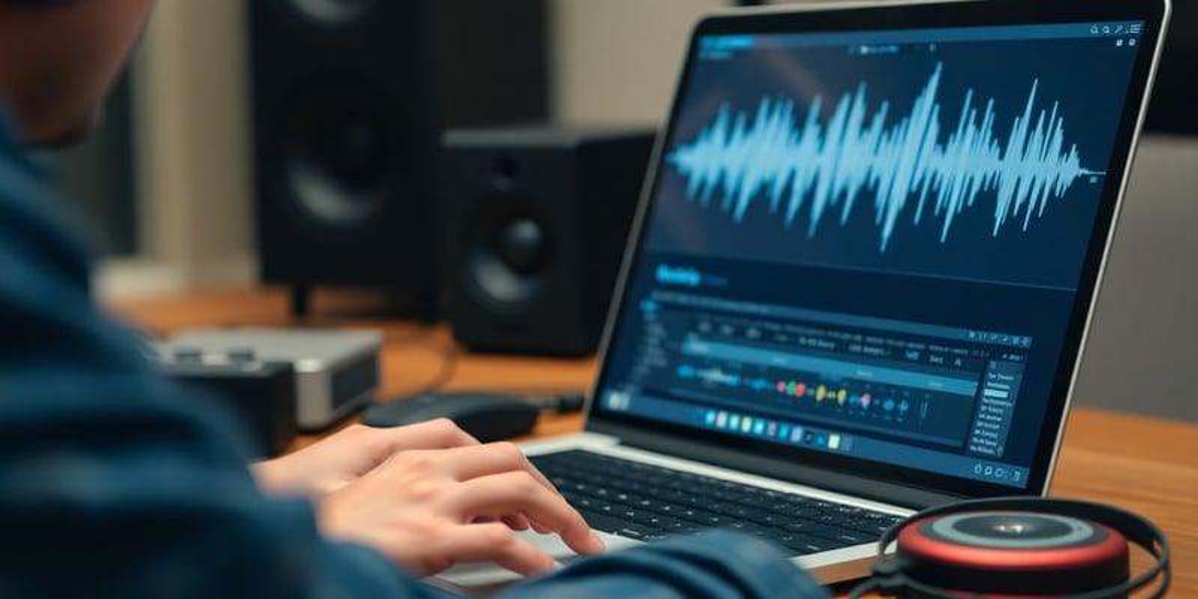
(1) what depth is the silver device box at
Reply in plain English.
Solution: It's about 196cm away.
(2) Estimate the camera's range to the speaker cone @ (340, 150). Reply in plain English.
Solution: Close to 247cm.
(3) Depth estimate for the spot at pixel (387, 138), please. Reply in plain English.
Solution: Around 244cm.
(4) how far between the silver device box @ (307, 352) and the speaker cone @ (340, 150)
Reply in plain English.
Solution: Straight line: 54cm.
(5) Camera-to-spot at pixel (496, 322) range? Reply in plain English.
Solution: The camera is 227cm from the spot at pixel (496, 322).
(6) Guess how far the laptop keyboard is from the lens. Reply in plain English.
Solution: That's 161cm.
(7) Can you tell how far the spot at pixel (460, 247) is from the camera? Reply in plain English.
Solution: It's 230cm away.
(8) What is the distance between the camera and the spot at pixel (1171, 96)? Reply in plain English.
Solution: 184cm from the camera.
